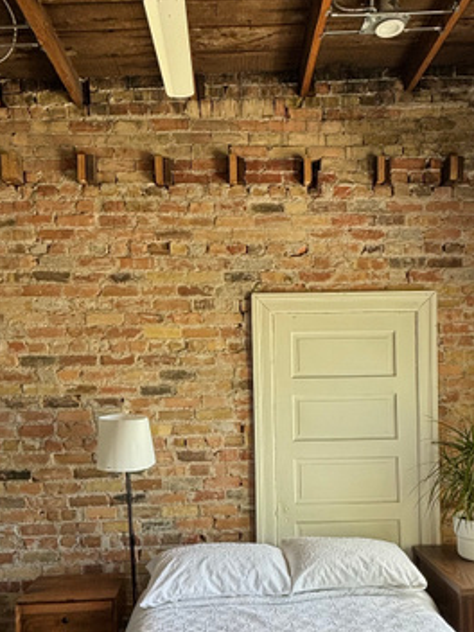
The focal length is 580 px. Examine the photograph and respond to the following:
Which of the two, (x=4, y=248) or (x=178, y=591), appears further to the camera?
(x=4, y=248)

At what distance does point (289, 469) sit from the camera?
3082 mm

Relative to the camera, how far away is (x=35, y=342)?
320 centimetres

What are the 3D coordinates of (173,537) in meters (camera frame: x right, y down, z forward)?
(-0.35, 1.24, 3.04)

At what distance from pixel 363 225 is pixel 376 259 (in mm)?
202

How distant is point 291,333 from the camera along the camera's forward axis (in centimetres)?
317

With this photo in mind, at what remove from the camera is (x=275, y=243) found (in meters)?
3.27

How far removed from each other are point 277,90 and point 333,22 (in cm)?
52

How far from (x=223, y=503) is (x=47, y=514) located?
97 centimetres

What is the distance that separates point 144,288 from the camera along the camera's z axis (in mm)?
3233

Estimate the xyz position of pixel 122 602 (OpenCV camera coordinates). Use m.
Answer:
(-0.59, 1.48, 2.80)

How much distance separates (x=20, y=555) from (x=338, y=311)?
2.21m

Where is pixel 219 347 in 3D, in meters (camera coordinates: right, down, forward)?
(-0.09, 0.20, 3.18)

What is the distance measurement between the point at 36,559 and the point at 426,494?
86.0 inches

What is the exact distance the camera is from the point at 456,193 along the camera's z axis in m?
3.32

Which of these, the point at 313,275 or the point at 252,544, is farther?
the point at 313,275

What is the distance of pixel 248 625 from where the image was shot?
221 centimetres

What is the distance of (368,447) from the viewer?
3108mm

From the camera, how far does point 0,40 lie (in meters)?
3.04

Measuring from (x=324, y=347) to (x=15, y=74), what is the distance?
223cm

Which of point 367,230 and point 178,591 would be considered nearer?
point 178,591
